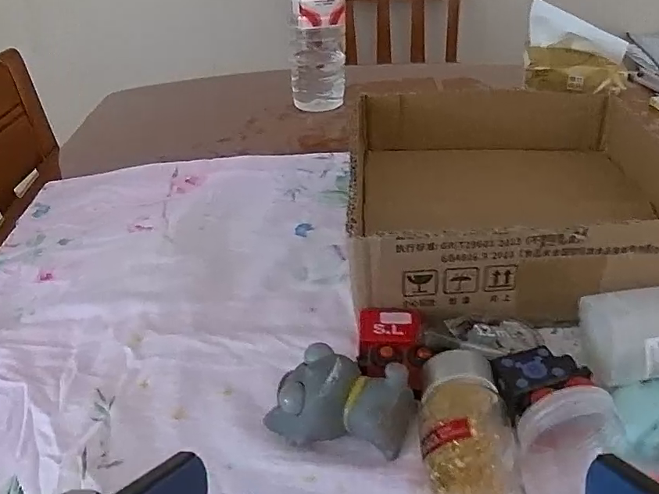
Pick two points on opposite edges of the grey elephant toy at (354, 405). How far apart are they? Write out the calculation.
True size ≈ 6.9 cm
Endpoints: (279, 385), (410, 421)
Apparent size = √((410 - 279)² + (421 - 385)²) = 136 px
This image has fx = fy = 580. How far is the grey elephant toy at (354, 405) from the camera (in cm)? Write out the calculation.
Depth = focal length · true size / apparent size = 580 · 6.9 / 136 = 29.4 cm
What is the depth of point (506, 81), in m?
0.730
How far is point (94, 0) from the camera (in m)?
1.165
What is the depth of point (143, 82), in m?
1.333
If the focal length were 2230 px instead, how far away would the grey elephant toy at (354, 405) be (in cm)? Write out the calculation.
Depth = focal length · true size / apparent size = 2230 · 6.9 / 136 = 113.1 cm
